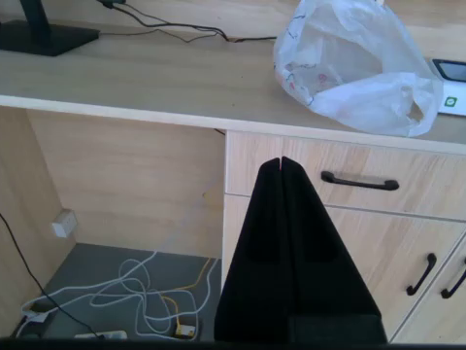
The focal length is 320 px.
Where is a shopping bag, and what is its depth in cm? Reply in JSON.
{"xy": [360, 63], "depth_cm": 65.9}
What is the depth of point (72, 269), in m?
1.390
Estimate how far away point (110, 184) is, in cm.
127.4
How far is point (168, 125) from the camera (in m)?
1.085
